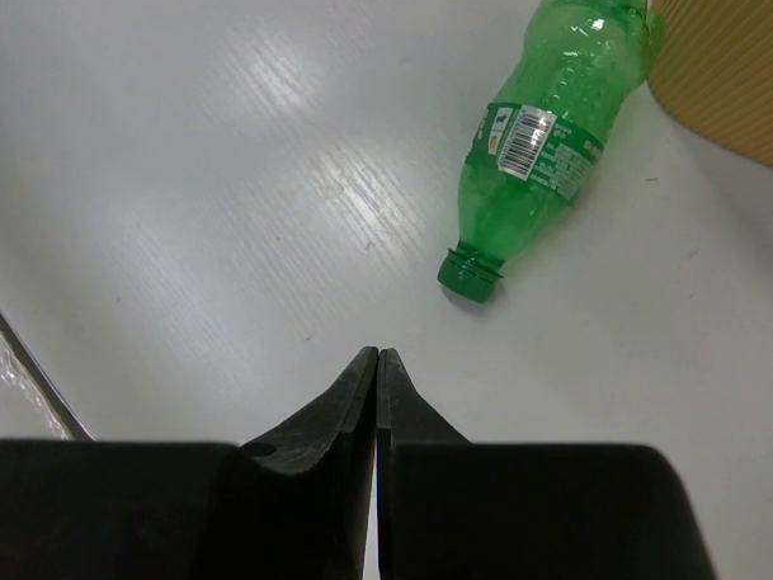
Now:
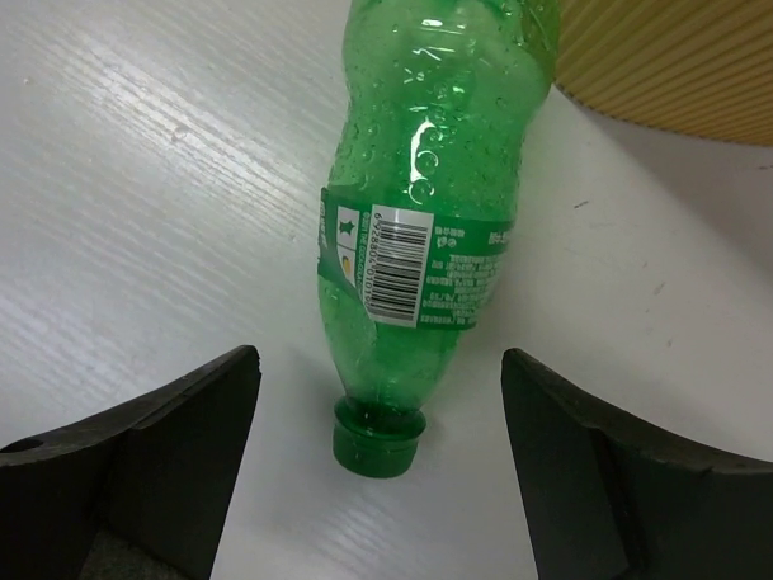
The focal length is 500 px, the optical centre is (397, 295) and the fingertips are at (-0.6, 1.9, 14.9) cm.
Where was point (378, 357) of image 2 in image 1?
[493, 204]
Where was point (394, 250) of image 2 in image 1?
[527, 131]
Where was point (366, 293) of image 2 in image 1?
[502, 155]
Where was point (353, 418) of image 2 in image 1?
[462, 252]
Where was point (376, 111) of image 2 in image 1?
[540, 56]
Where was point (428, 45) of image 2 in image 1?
[581, 25]
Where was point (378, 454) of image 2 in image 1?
[471, 277]
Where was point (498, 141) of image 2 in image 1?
[606, 89]
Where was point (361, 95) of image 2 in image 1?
[533, 49]
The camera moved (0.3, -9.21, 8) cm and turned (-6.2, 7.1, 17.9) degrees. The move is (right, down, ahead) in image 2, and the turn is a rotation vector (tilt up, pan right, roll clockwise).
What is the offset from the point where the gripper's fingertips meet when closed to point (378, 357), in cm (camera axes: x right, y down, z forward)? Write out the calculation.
Same point in image 1: (493, 204)
Lens distortion: small
Without the rotation = (493, 204) rotated by (6.2, -7.1, -17.9) degrees = (391, 133)
Disparity in y = 133 - 357 = -224 px
Pixels from centre = 133 - 295 = -162 px
Depth = (focal length * move down - pixels from centre * move ahead) / disparity = (500 * (-9.21) - (-162) * 8) / (-224) = (-4605 - (-1296)) / (-224) = -3309 / (-224) = 14.8 cm
Right of the camera = (x - centre x) * depth / focal length = (378 - 397) * 14.8 / 500 = -0.6 cm
Down from the camera = (y - centre y) * depth / focal length = (357 - 295) * 14.8 / 500 = 1.8 cm
From the fingertips = (right, down, depth) - fingertips = (-0.6, 1.8, 14.8) - (-0.6, 1.9, 14.9) = (0.0, -0.1, -0.1) cm
Between the fingers? yes
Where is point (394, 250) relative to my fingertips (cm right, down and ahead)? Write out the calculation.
Same point in image 1: (527, 131)
Lens distortion: small
Without the rotation = (527, 131) rotated by (6.2, -7.1, -17.9) degrees = (402, 49)
Disparity in y = 49 - 250 = -201 px
Pixels from centre = 49 - 295 = -246 px
Depth = (focal length * move down - pixels from centre * move ahead) / disparity = (500 * (-9.21) - (-246) * 8) / (-201) = (-4605 - (-1968)) / (-201) = -2637 / (-201) = 13.1 cm
Right of the camera = (x - centre x) * depth / focal length = (394 - 397) * 13.1 / 500 = -0.1 cm
Down from the camera = (y - centre y) * depth / focal length = (250 - 295) * 13.1 / 500 = -1.2 cm
From the fingertips = (right, down, depth) - fingertips = (-0.1, -1.2, 13.1) - (-0.6, 1.9, 14.9) = (0.5, -3.1, -1.8) cm
Between the fingers? no
